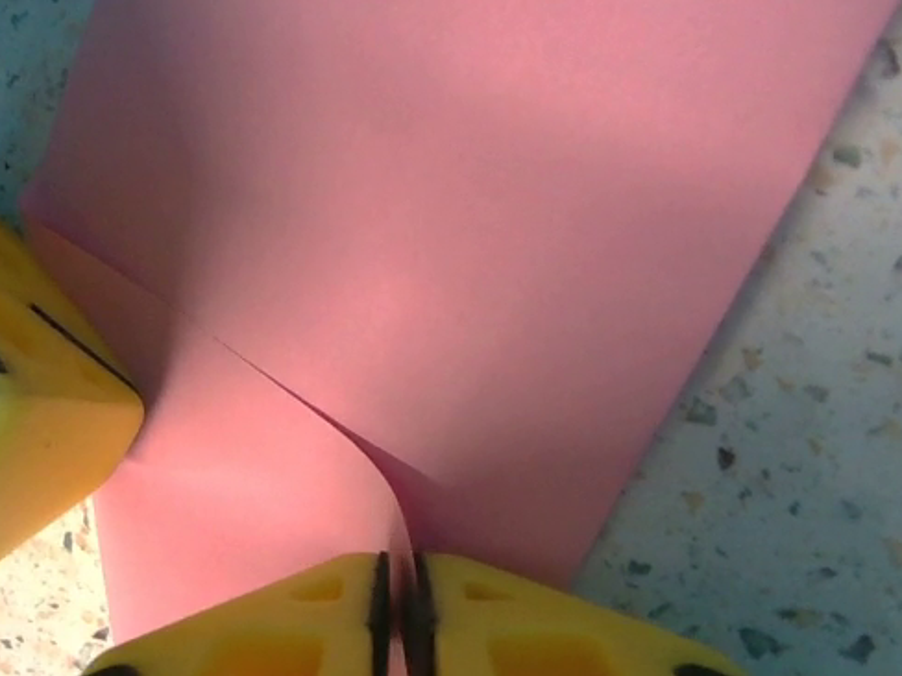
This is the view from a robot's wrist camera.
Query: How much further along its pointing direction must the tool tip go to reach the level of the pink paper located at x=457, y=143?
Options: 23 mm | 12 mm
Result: 23 mm
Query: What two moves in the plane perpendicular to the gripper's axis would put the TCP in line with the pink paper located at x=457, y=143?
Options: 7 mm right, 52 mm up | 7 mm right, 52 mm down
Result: 7 mm right, 52 mm up
